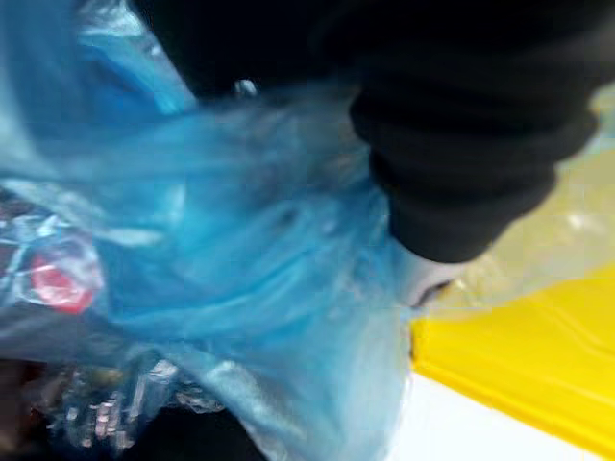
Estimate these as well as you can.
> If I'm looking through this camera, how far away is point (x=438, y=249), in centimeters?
8.5 cm
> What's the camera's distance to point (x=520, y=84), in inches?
2.3 in
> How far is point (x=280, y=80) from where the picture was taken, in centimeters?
6.9 cm
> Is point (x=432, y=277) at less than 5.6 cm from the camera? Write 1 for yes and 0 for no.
0
